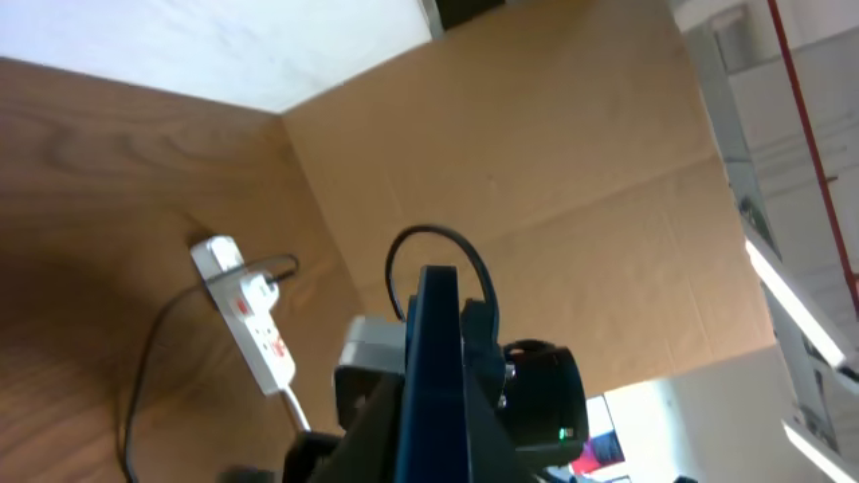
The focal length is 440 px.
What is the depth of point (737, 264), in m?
0.831
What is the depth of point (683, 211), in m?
0.827
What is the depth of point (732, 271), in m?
0.835
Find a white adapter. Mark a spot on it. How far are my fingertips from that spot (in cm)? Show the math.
Where the fingertips would meet: pixel (428, 396), depth ~ 9.5 cm
White adapter: pixel (243, 293), depth ~ 49.9 cm
Forward = object depth - fingertip depth = 49.9 - 9.5 = 40.4 cm
Right of the fingertips ~ -21.6 cm
Down from the fingertips ~ 2.5 cm
Distance = sqrt(forward**2 + right**2 + down**2) = sqrt(40.4**2 + (-21.6)**2 + 2.5**2) = 45.9 cm
